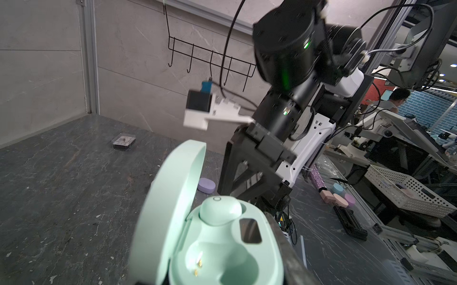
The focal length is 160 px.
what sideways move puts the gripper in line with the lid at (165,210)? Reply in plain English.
Probably 2.3 cm left.
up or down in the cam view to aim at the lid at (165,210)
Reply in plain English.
Up in the wrist-cam view.
